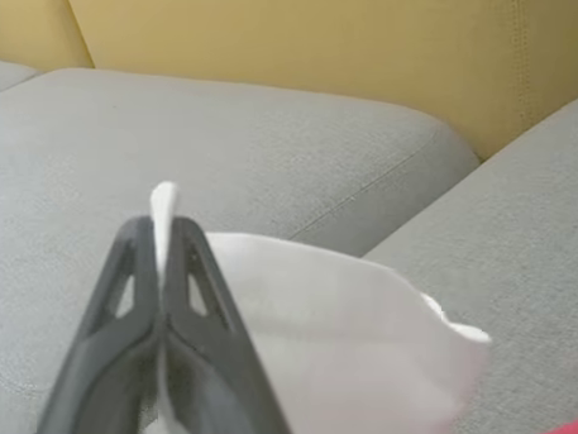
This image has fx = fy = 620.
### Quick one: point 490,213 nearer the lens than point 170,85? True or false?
True

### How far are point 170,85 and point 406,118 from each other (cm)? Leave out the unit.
44.4

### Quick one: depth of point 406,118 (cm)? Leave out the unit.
70.7

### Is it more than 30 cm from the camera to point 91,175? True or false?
True

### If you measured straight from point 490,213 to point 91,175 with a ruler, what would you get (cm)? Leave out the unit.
44.4

